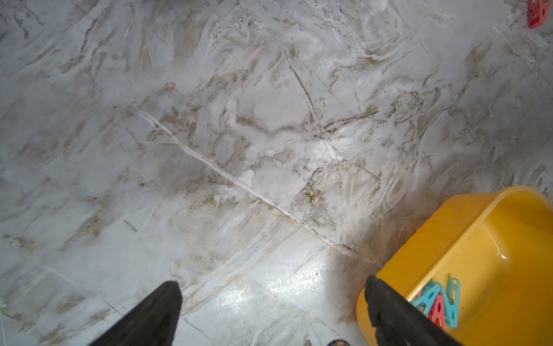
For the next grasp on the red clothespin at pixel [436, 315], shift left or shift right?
right
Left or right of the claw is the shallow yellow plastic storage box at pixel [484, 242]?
I'm going with right.
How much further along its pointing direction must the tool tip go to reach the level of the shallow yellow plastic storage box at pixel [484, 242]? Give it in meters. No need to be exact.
I'd say 0.14 meters.
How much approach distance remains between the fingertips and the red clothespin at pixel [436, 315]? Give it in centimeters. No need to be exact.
8 centimeters along the approach axis.
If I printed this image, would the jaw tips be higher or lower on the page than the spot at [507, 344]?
In the image, the jaw tips appear higher than the spot at [507, 344].
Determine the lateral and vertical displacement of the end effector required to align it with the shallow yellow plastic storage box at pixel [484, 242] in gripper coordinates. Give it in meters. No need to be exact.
It's 0.29 meters to the right and 0.11 meters down in the gripper's frame.
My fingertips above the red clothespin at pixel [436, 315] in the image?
Yes.
